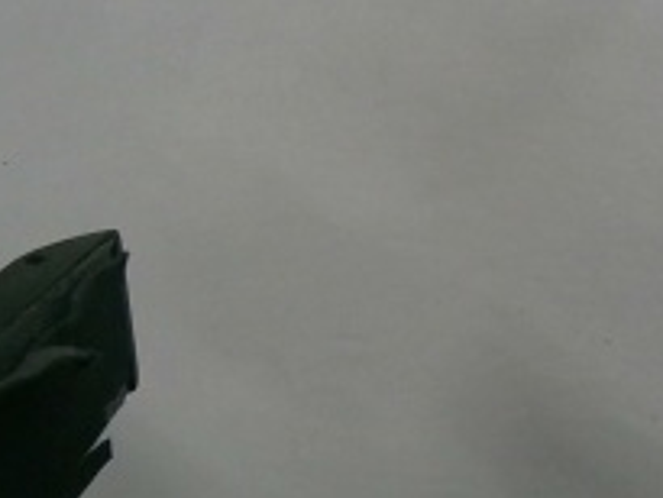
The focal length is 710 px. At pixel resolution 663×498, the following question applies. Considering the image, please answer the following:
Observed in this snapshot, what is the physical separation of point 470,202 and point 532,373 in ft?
0.141

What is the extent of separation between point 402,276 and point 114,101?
0.093 metres

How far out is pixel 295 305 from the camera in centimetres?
16.3

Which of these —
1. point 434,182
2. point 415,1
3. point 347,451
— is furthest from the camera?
point 415,1

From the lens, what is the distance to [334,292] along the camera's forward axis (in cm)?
16.3

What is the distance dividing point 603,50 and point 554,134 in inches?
1.16

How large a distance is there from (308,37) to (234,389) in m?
0.097

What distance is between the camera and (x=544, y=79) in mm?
176

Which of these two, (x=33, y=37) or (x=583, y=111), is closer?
(x=583, y=111)

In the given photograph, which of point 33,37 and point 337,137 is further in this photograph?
point 33,37

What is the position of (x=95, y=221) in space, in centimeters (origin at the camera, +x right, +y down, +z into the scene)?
(-5.8, -0.7, 18.0)

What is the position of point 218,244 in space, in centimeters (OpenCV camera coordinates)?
(-2.7, -0.1, 17.3)

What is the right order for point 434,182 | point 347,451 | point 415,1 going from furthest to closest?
point 415,1
point 434,182
point 347,451

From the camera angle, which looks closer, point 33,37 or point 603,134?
point 603,134

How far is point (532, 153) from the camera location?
0.554ft

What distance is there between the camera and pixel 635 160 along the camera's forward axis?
0.164m

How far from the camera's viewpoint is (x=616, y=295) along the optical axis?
0.152 m

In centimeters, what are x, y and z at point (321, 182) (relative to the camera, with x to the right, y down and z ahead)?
(-0.2, -1.6, 17.5)

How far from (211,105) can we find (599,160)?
3.97 inches

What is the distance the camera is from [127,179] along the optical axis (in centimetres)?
18.4

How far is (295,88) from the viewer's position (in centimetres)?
18.7

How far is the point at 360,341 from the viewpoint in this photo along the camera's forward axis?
15.8cm

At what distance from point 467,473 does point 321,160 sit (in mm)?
82
